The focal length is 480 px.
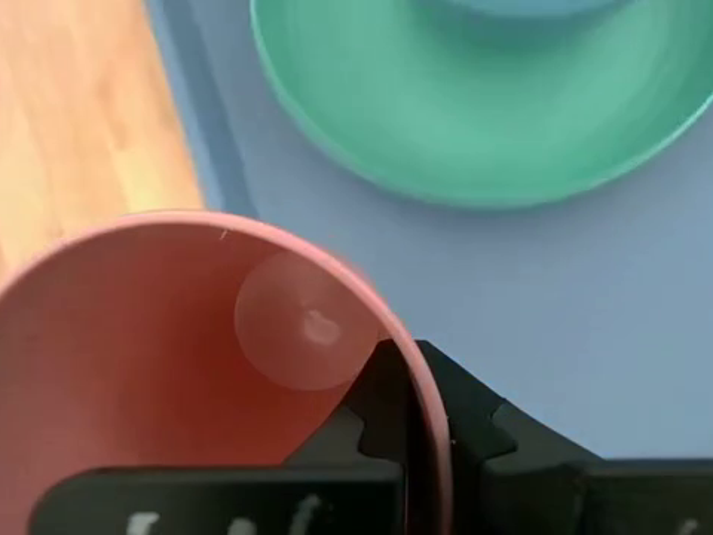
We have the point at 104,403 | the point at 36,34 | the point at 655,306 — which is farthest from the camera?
the point at 36,34

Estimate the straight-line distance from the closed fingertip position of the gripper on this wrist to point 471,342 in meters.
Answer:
0.143

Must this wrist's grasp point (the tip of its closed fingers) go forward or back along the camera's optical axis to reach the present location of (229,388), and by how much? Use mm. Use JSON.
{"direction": "forward", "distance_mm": 41}

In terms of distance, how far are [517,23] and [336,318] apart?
0.611 feet

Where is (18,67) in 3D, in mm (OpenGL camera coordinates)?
(-208, 123, -294)

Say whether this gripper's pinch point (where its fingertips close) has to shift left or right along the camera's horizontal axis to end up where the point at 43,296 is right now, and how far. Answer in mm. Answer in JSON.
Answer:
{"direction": "left", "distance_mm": 70}

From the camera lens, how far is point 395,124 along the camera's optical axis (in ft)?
0.830

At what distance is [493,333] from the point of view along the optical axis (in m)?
0.242

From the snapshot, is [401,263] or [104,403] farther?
[401,263]

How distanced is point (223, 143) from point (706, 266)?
9.88 inches

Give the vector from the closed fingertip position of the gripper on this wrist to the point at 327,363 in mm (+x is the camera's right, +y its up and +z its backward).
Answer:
(-20, -12, -52)

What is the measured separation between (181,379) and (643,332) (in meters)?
0.212

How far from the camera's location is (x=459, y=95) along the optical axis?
0.818 ft

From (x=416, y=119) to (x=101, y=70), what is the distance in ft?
0.626

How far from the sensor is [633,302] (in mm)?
233

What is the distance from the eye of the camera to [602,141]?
9.19 inches

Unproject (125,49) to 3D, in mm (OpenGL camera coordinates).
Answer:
(-137, 129, -284)

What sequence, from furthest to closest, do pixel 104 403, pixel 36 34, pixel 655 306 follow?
1. pixel 36 34
2. pixel 655 306
3. pixel 104 403

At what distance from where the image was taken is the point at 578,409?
0.770 ft

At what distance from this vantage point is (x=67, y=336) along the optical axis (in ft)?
0.334

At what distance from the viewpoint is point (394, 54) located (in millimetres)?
256

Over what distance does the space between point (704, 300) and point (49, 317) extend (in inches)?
10.42

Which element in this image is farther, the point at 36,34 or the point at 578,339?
the point at 36,34

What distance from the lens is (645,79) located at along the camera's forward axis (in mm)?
236

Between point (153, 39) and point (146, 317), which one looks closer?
point (146, 317)

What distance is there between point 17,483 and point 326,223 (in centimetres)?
18.4

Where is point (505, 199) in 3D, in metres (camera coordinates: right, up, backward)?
(0.067, 0.031, -0.218)
